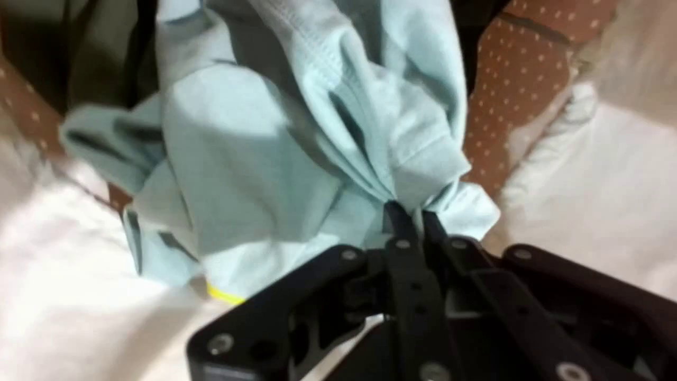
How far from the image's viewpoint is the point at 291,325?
0.09m

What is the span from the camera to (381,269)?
0.402 feet

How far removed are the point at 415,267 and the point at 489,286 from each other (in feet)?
0.07

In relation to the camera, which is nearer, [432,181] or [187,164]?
[432,181]

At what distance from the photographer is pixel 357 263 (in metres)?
0.12

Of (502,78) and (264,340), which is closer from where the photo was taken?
(264,340)

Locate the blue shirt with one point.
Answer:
(233, 154)

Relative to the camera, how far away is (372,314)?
0.13 m

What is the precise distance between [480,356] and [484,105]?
299 millimetres

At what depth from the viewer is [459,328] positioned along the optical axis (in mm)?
92

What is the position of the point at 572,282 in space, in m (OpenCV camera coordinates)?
(0.063, 0.025, 0.106)

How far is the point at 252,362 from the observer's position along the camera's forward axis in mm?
85

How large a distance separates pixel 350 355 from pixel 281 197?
117 millimetres

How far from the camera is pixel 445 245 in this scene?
0.424ft

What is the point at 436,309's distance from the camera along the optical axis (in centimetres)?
9.0

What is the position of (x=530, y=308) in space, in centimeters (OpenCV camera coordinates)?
(4.4, 2.7, 8.9)

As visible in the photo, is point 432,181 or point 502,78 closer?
point 432,181
